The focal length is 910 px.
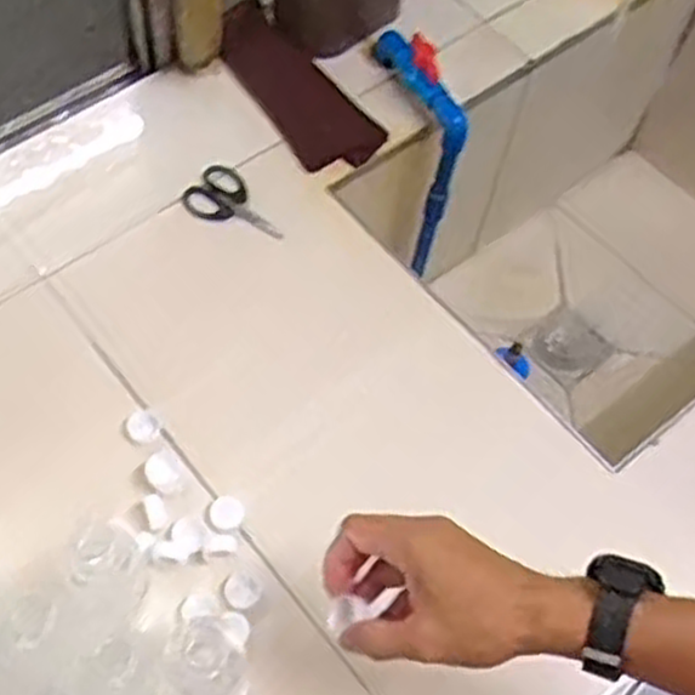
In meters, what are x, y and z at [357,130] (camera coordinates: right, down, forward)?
(0.010, -0.242, 1.015)

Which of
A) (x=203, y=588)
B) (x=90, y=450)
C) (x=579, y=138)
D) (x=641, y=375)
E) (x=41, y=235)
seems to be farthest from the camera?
(x=579, y=138)

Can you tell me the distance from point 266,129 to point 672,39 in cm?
70.6

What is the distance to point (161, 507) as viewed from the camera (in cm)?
73.7

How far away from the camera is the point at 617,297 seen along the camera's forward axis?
1.393 m

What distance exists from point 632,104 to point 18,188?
3.189ft

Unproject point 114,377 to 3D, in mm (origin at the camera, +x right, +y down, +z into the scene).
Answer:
(-213, 28, 815)

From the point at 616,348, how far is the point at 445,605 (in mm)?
909

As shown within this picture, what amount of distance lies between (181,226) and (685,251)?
928 millimetres

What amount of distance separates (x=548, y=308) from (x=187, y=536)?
2.678 ft

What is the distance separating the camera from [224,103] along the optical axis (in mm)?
982

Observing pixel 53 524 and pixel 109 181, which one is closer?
pixel 53 524

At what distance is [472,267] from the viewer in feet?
4.569

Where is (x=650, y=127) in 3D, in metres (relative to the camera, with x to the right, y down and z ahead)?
(0.473, -0.344, 1.461)

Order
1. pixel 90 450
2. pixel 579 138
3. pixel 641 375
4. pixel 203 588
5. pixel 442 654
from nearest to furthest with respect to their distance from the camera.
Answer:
pixel 442 654
pixel 203 588
pixel 90 450
pixel 641 375
pixel 579 138

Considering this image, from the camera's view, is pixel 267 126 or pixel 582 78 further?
pixel 582 78

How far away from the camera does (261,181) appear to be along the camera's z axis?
94.0 cm

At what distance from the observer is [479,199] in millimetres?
1370

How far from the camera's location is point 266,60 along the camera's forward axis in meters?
1.089

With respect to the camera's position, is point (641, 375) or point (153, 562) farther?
point (641, 375)

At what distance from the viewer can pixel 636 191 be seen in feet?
4.940

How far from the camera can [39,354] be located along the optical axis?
0.821 meters

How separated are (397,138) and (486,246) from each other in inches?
17.03
